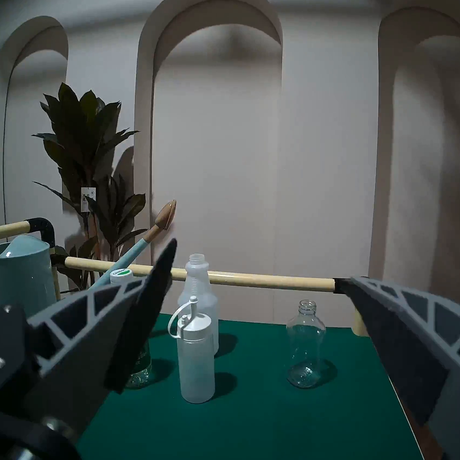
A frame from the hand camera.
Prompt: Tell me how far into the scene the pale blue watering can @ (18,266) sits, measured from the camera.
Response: 34.7 centimetres

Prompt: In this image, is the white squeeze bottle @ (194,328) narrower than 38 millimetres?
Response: nope

